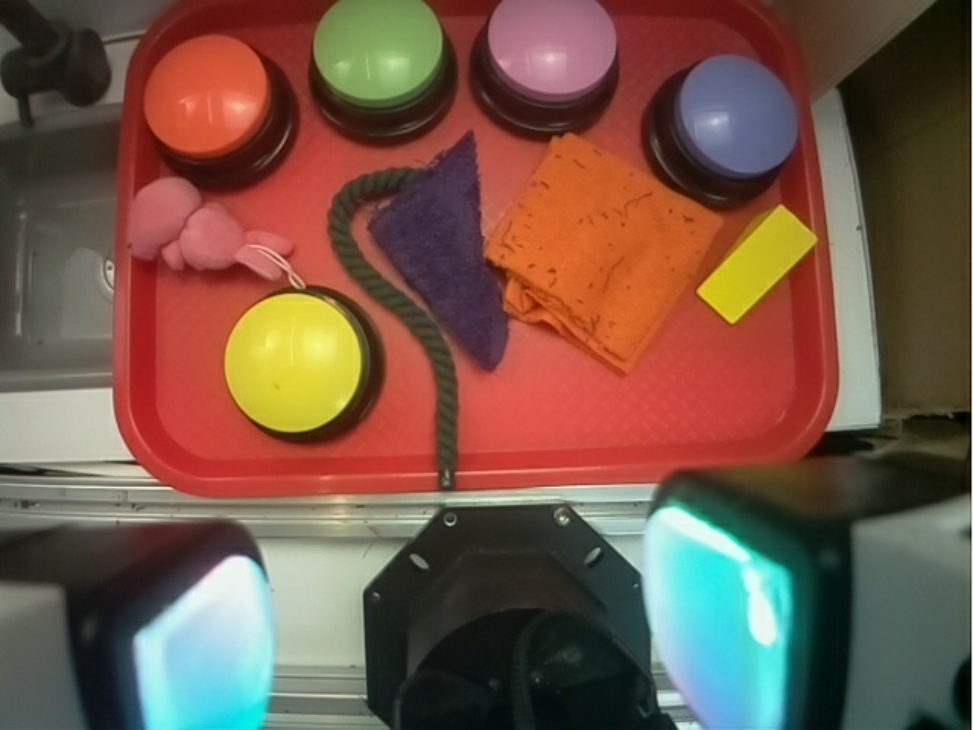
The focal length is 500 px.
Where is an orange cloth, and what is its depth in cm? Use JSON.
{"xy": [608, 244], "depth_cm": 27.1}
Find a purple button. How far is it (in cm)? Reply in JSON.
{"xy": [733, 116], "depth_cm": 25.8}
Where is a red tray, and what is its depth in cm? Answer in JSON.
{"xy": [608, 426], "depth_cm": 28.5}
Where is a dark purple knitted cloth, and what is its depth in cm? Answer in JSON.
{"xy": [441, 244], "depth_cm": 27.4}
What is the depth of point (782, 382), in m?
0.289
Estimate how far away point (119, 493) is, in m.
0.296
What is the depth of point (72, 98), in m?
0.304
